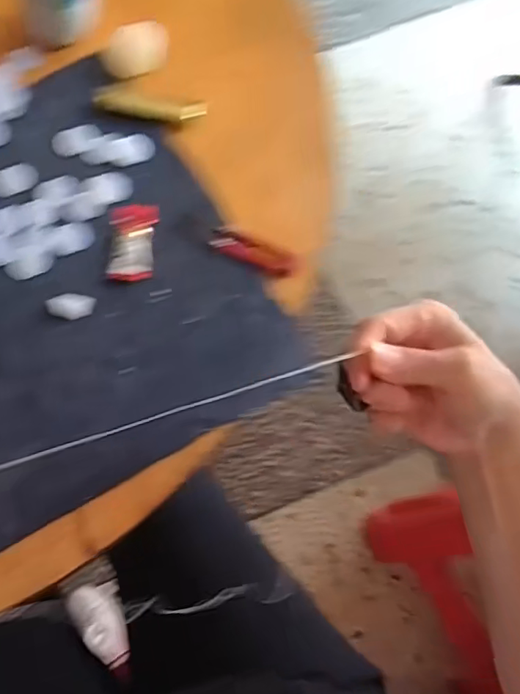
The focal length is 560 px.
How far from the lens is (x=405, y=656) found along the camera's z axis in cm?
101.8

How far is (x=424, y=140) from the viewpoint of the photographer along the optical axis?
5.504 feet

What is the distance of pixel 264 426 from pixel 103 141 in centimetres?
73.2

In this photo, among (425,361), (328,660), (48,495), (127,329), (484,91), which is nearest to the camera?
(425,361)

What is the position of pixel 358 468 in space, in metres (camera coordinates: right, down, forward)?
(0.177, 0.240, 1.100)

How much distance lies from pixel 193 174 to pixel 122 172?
2.33 inches

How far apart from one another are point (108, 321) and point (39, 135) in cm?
18.4

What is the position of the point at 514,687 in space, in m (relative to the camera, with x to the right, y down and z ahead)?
(0.157, 0.218, 0.363)

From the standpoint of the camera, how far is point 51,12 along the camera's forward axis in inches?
20.13

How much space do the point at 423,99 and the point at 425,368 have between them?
1.52m

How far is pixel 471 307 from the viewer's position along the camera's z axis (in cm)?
133.9

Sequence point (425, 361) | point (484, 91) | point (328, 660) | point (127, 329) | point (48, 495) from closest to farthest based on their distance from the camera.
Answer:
point (425, 361) < point (48, 495) < point (127, 329) < point (328, 660) < point (484, 91)

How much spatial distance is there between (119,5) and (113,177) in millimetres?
182

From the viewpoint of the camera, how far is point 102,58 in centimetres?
53.0

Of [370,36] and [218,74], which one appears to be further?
[370,36]

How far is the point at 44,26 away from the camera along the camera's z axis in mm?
513

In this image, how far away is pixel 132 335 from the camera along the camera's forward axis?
0.43 meters

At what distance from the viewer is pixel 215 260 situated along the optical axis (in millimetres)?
460

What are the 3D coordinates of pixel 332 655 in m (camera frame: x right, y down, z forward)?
(0.064, 0.285, 0.499)

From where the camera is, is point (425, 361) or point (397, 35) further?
point (397, 35)

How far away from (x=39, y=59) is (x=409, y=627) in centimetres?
103.6

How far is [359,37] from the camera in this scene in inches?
67.69

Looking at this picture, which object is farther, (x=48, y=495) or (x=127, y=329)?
(x=127, y=329)
